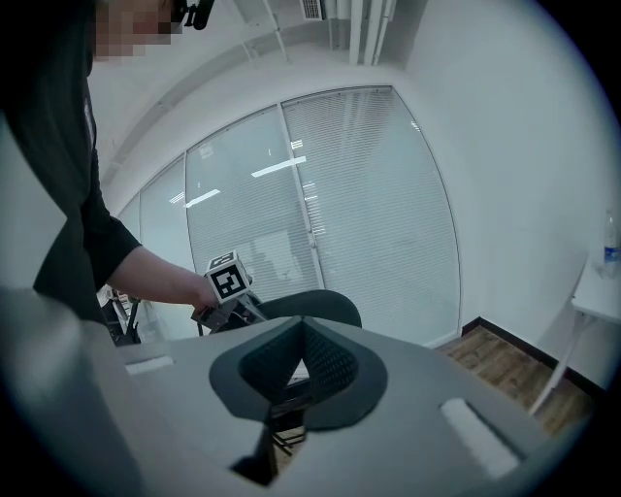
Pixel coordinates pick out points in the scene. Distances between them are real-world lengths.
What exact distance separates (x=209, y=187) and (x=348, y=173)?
122.0cm

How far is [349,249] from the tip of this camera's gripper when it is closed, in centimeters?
93.2

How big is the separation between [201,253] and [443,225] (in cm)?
205.6

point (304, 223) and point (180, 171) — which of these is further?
point (180, 171)

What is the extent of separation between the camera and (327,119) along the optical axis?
994 millimetres

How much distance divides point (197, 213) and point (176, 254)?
0.533 metres

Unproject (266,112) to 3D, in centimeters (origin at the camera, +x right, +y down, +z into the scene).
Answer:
(-39.1, -126.2, 106.5)

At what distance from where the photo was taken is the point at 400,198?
0.930 meters

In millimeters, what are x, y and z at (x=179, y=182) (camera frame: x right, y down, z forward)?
(-1407, -688, 1216)

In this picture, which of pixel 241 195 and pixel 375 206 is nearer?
pixel 375 206

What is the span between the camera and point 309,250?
1.026 meters

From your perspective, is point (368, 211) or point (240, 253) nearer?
point (368, 211)

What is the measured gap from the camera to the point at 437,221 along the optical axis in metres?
0.889

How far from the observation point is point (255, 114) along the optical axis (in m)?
1.079

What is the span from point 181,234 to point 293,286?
1.250 meters

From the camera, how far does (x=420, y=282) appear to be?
916mm

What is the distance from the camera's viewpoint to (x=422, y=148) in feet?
2.904

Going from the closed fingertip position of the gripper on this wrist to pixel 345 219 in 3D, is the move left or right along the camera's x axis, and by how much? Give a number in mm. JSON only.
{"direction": "right", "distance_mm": 272}

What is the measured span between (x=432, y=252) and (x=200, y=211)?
1984 millimetres

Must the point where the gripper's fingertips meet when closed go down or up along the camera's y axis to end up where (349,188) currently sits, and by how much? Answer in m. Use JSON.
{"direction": "up", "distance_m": 0.460}

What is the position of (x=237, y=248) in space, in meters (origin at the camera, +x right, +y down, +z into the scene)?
(-0.568, 0.026, 1.110)

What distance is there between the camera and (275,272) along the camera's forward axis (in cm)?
106.5

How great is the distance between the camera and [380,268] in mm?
960

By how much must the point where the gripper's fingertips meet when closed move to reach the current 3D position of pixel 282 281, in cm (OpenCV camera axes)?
(-17.8, 20.8, 95.2)

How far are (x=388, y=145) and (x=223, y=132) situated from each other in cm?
153.2
